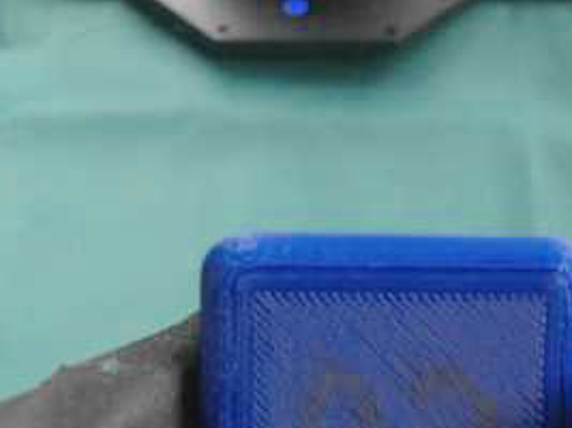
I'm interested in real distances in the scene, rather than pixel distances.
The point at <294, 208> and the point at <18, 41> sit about 16.6cm from each other.
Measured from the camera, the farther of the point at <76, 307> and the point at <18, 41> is the point at <18, 41>.
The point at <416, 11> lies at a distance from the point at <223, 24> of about 9.0cm.
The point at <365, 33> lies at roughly 63.5cm from the camera.
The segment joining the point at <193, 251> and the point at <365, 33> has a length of 13.9cm.
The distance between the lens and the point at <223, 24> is 63.7cm.
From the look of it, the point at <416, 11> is 64.3cm from the camera.
